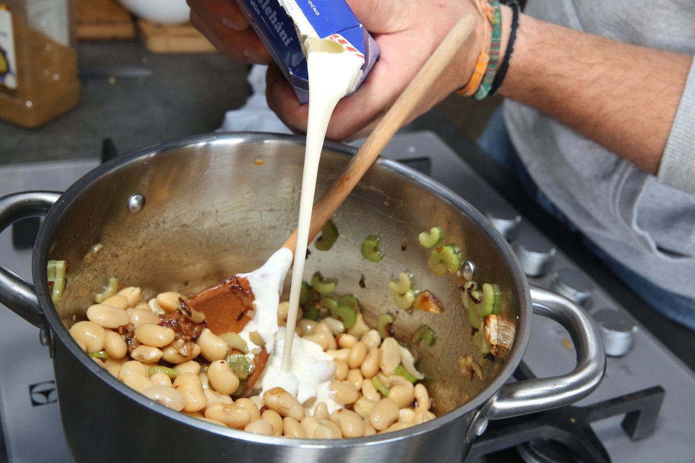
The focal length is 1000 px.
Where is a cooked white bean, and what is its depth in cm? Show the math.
Location: (229, 414)
Endpoints: (205, 409), (250, 420)
Apparent size = sqrt((250 - 205)**2 + (420 - 409)**2) = 46 px
Real size ~ 2.2 cm
Distance from the camera = focal length * real size / apparent size = 1000 * 2.2 / 46 = 47.8 cm
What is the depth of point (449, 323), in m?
0.563
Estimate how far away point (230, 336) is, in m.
0.544
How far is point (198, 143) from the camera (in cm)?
53.7
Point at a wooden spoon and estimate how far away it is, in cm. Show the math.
Location: (238, 289)
Endpoints: (216, 334), (475, 17)
Apparent size = sqrt((475 - 216)**2 + (334 - 17)**2) = 409 px
Real size ~ 21.7 cm
Distance from the camera = focal length * real size / apparent size = 1000 * 21.7 / 409 = 53.1 cm
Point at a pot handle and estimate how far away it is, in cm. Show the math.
Location: (552, 385)
Endpoints: (469, 440), (591, 318)
Apparent size = sqrt((591 - 469)**2 + (440 - 318)**2) = 173 px
Real size ~ 7.6 cm
Distance from the camera = focal length * real size / apparent size = 1000 * 7.6 / 173 = 43.9 cm
